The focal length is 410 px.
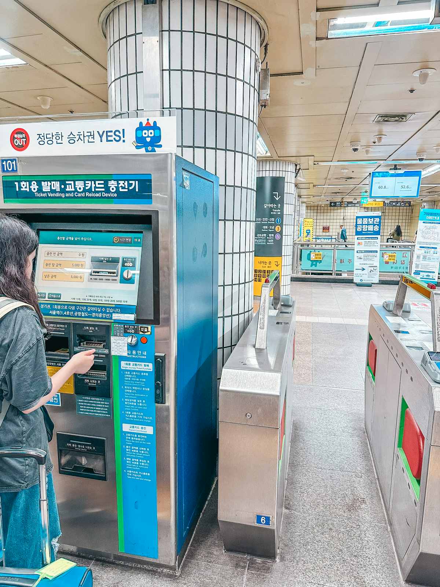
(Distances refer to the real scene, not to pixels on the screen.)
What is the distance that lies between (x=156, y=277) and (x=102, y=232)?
1.02ft

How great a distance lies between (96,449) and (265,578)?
90 cm

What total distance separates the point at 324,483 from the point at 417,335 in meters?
1.04

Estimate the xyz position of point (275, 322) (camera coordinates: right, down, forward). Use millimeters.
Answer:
(327, 169, 2387)

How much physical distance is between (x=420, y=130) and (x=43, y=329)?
20.8 feet

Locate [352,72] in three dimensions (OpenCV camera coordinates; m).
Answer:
(1.22, -2.03, 3.74)

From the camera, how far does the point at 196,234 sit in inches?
72.4

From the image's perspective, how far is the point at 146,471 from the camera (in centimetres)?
168

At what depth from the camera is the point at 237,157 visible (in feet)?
7.95

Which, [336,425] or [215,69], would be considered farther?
[336,425]

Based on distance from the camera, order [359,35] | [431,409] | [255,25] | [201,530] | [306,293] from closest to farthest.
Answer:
[431,409] < [201,530] < [255,25] < [359,35] < [306,293]

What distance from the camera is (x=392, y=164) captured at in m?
9.38

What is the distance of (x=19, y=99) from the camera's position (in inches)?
193

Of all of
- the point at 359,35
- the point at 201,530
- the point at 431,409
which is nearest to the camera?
the point at 431,409

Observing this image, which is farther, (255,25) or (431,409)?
(255,25)

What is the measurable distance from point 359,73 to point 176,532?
3941 mm

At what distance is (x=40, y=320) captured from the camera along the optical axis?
1391mm

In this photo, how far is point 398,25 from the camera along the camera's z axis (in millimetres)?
2857

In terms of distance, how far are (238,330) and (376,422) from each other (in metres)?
1.04

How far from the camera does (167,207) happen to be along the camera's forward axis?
1.52 metres

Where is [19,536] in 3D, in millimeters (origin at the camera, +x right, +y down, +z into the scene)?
(-676, 820, 1367)

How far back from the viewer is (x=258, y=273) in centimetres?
684

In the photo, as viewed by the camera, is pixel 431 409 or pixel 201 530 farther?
pixel 201 530
